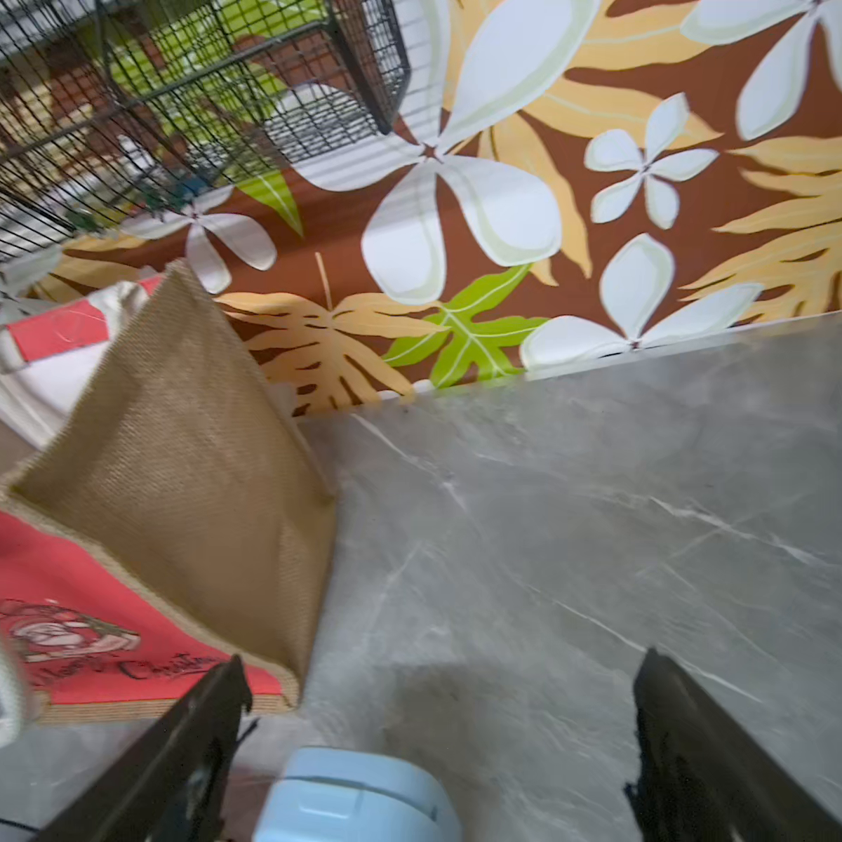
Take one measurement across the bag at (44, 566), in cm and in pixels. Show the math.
Physical span ≈ 30.7 cm
Edge pixels: (14, 325), (64, 722)
Span in pixels = √((64 - 14)² + (722 - 325)²) = 400 px
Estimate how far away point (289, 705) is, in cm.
34.5
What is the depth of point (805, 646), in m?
0.274
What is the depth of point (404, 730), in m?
0.312
